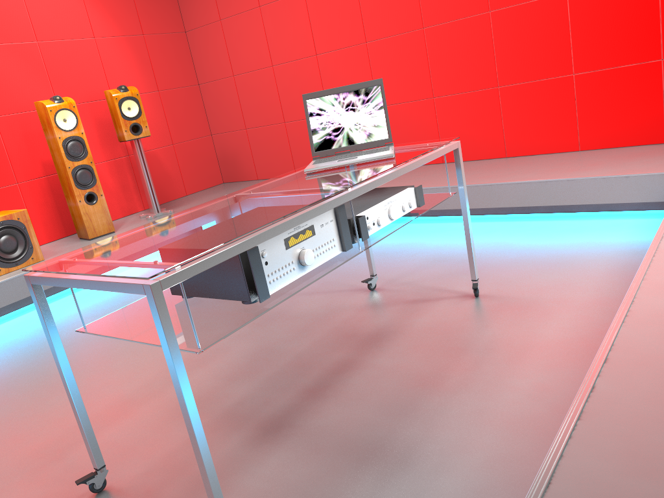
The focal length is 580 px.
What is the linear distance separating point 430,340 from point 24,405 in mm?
1656

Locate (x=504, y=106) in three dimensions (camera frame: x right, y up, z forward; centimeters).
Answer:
(121, 100, 403)

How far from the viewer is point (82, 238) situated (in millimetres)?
4376

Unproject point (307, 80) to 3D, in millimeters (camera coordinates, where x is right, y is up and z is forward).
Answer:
(-208, 1447, 4925)

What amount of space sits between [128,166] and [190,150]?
726 millimetres

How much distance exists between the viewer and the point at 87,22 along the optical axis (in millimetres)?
4764

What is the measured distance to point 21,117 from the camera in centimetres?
436

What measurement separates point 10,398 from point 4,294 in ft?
4.31

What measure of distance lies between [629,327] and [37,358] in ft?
8.57

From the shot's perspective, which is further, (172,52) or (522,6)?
(172,52)

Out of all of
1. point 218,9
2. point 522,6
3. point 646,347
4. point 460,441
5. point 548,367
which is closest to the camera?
point 646,347

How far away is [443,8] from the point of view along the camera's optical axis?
405 centimetres

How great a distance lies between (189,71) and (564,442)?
529 centimetres

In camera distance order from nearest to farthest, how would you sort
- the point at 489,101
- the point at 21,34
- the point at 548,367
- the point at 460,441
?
the point at 460,441 < the point at 548,367 < the point at 489,101 < the point at 21,34

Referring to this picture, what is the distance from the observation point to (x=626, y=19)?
344 centimetres

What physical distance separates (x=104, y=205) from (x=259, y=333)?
233 centimetres

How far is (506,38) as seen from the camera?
152 inches

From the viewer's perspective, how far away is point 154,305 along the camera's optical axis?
46.8 inches

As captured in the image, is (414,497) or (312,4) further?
(312,4)

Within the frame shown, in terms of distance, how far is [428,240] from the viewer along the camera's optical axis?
3430mm

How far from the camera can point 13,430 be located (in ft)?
7.07

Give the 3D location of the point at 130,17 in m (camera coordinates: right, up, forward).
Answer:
(-1.78, 2.05, 5.09)

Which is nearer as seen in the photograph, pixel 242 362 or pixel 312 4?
pixel 242 362
